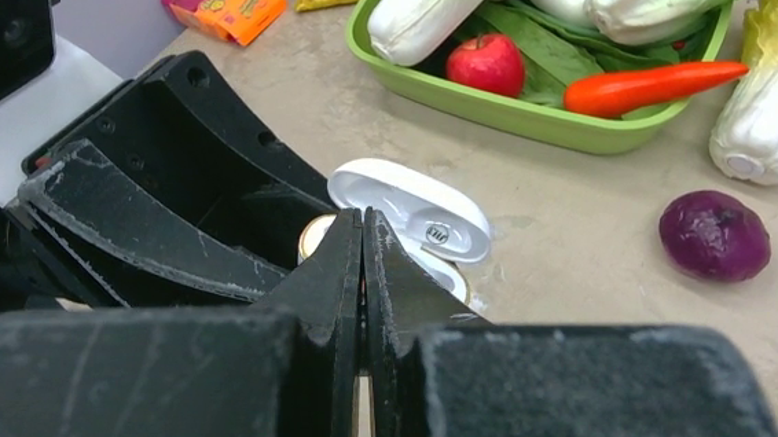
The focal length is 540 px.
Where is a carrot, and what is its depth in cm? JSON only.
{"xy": [602, 95], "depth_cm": 47.1}
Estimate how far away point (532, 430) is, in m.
0.030
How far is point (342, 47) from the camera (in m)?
0.697
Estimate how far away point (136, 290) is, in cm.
15.8
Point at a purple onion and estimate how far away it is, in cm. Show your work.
Pixel: (716, 239)
Edges: (714, 191), (714, 279)
Size in the image = 279 - 191 = 88 px
Physical size ≈ 6.8 cm
Distance = focal length · physical size / size in the image = 540 · 6.8 / 88 = 41.7 cm
